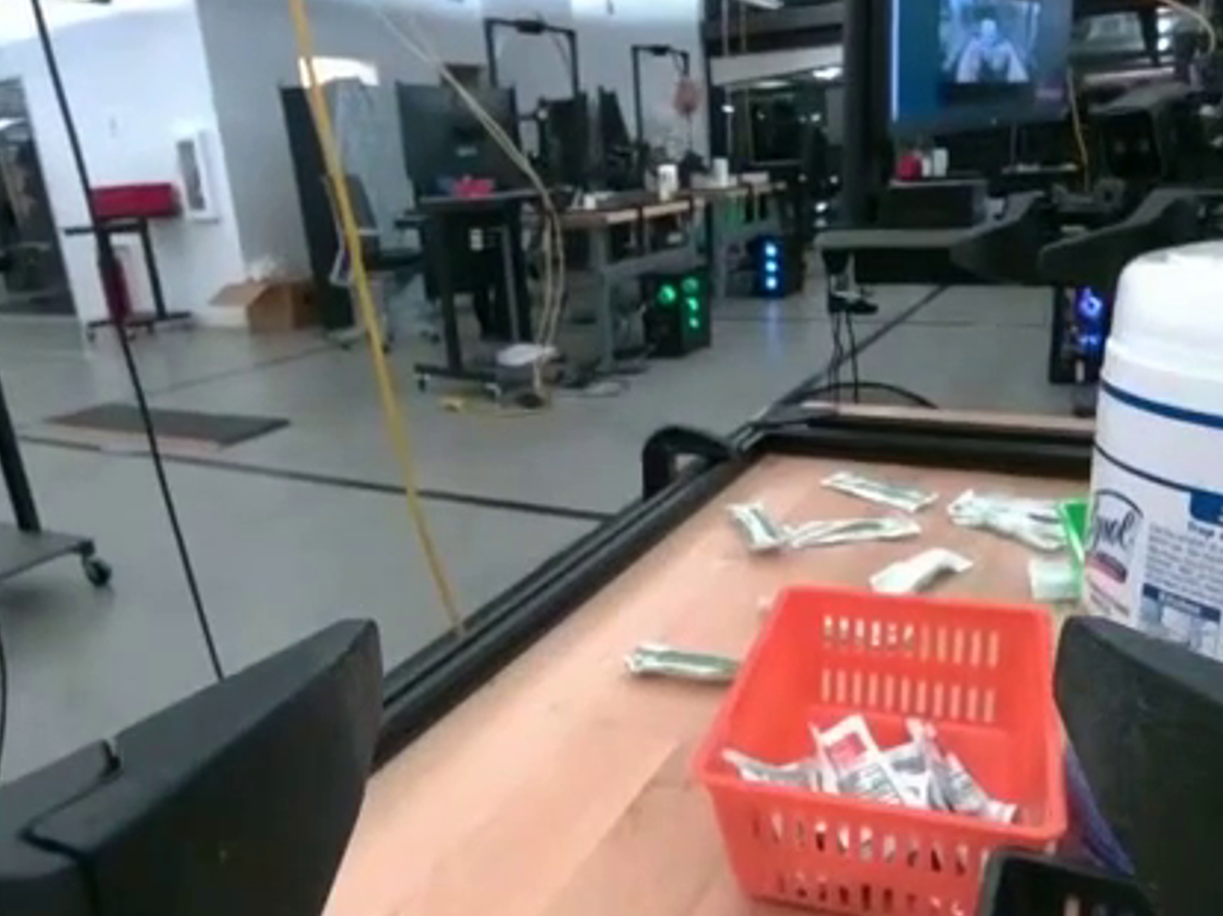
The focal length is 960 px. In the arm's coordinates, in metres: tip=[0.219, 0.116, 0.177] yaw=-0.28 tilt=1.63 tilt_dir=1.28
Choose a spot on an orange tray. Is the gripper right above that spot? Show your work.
Orange tray: at (885, 755)
Going straight down, the gripper lands: below the image
Offset right in the image ≈ 0.077 m
Offset up in the image ≈ 0.225 m
Image right, in the arm's axes = (cos(yaw), sin(yaw)) = (cos(-0.28), sin(-0.28)) = (0.961, -0.276)
Image up, in the arm's axes = (-sin(yaw), cos(yaw)) = (0.276, 0.961)
Move = offset right · image right + offset up · image up = 0.077 · (0.961, -0.276) + 0.225 · (0.276, 0.961) = (0.136, 0.195) m
Target = tip + move = (0.219, 0.116) + (0.136, 0.195) = (0.355, 0.311) m
Distance to move = √(0.136² + 0.195²) = 0.238 m
Lined up (within 0.02 m)? 0.238 ≥ 0.02, so no
